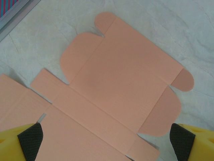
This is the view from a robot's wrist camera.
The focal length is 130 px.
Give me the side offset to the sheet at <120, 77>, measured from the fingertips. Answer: Right: 2.5 centimeters
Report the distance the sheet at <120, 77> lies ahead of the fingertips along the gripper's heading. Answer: About 13.8 centimeters
